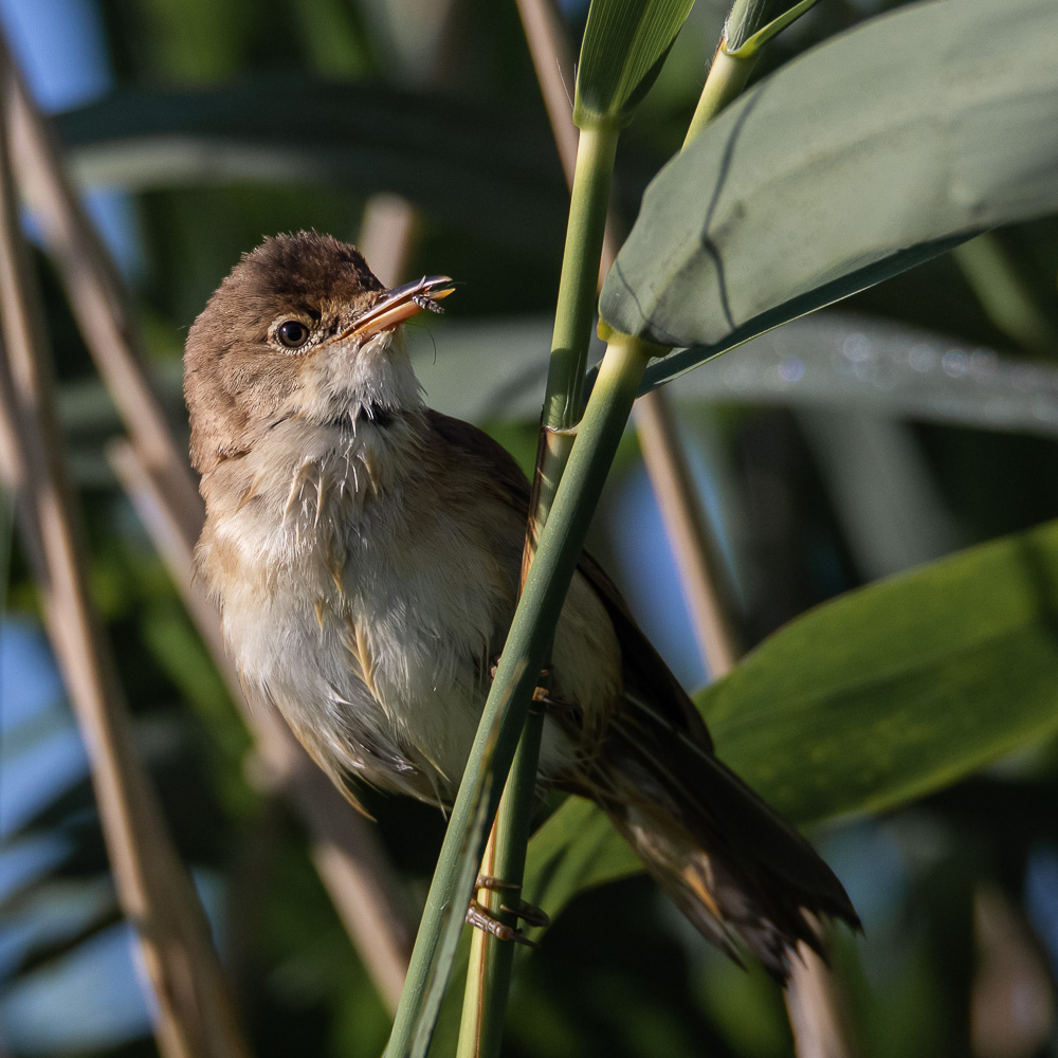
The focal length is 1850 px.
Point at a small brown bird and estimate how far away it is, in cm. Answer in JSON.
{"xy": [433, 593], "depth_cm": 21.5}
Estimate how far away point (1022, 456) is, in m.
0.315
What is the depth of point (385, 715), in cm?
22.8
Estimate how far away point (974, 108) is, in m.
0.144
